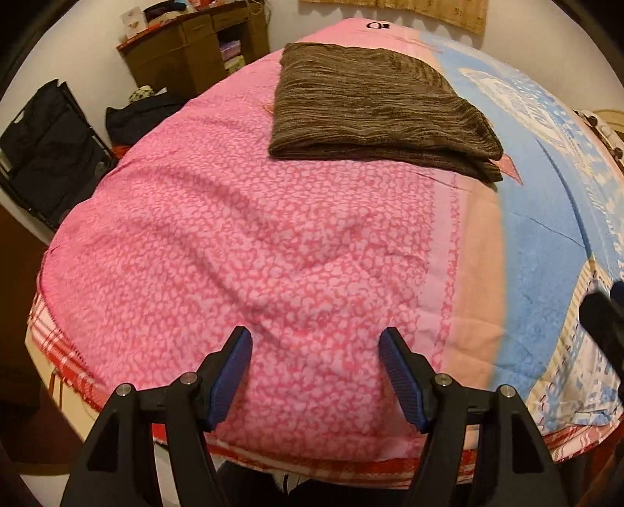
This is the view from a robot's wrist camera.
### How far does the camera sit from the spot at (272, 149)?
157mm.

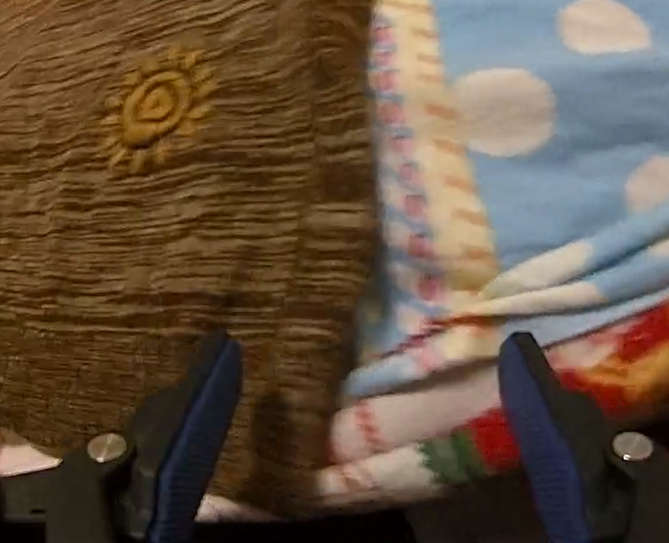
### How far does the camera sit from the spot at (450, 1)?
163mm.

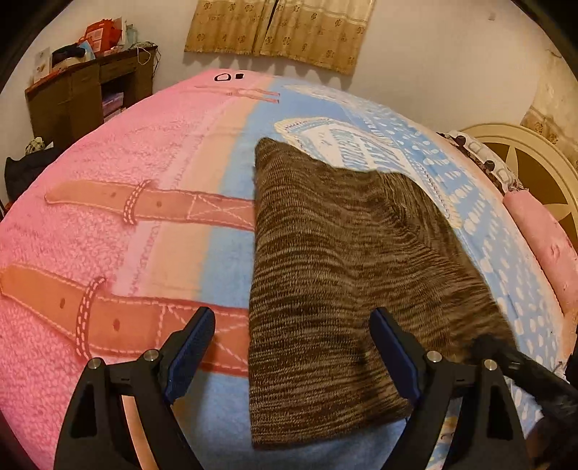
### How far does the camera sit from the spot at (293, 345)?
110mm.

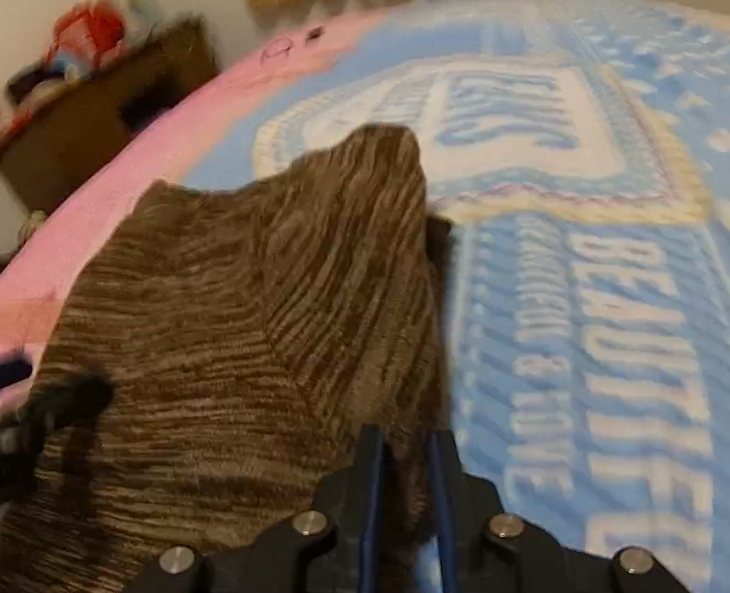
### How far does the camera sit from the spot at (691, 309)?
130mm.

